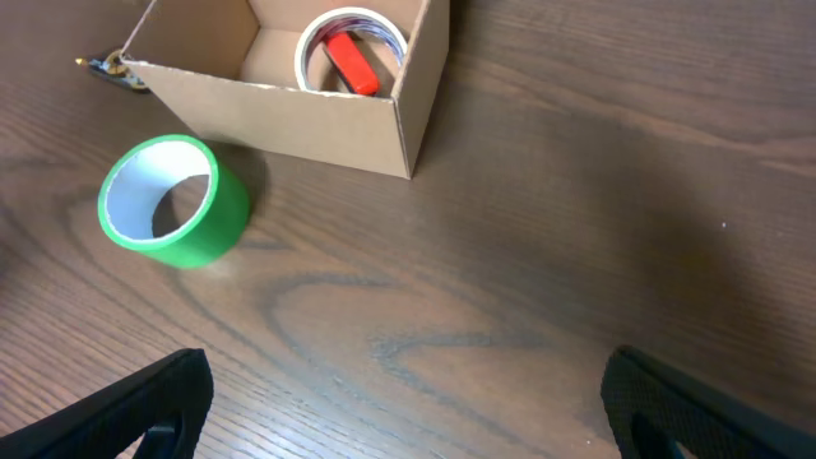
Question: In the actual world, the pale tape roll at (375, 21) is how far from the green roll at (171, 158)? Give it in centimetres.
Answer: I get 19.1 centimeters.

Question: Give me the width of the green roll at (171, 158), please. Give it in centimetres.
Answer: Maybe 9.9 centimeters.

